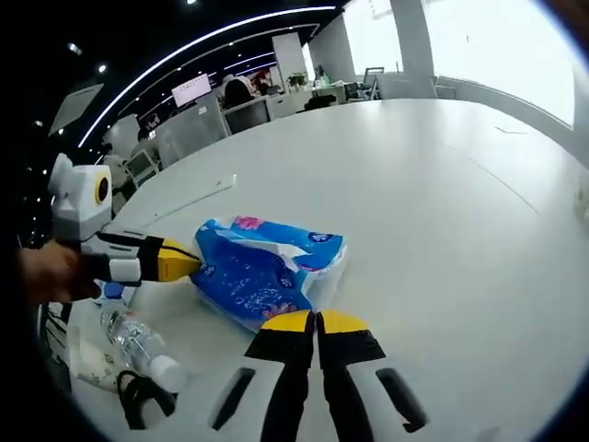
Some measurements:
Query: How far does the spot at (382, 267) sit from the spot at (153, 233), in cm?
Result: 43.4 centimeters
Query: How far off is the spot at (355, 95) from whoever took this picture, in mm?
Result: 1997 millimeters
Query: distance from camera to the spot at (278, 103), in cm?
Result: 253.7 centimeters
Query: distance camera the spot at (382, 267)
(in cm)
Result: 17.1 centimeters
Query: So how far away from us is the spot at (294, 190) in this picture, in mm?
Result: 298 millimeters
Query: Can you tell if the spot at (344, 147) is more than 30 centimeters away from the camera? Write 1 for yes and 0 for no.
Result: 1
